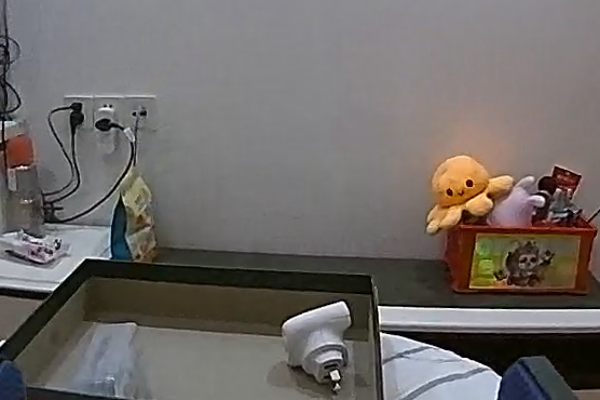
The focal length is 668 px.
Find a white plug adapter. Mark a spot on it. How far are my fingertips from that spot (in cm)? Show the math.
Where the fingertips would meet: pixel (262, 370), depth ~ 12.9 cm
White plug adapter: pixel (319, 332), depth ~ 51.0 cm
Forward = object depth - fingertip depth = 51.0 - 12.9 = 38.1 cm
Right of the fingertips ~ 4.9 cm
Down from the fingertips ~ 7.6 cm
Distance = sqrt(forward**2 + right**2 + down**2) = sqrt(38.1**2 + 4.9**2 + 7.6**2) = 39.2 cm
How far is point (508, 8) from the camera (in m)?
1.428
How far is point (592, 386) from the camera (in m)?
1.213
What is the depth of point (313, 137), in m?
1.562
